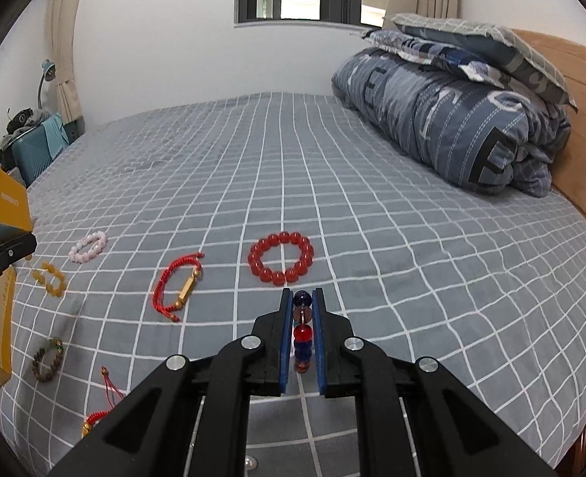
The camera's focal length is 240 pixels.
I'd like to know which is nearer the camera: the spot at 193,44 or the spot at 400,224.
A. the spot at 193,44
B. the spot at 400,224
B.

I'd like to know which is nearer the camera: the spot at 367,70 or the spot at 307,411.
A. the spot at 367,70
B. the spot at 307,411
B.

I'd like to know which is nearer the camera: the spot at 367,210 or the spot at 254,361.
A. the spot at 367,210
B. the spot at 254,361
B.

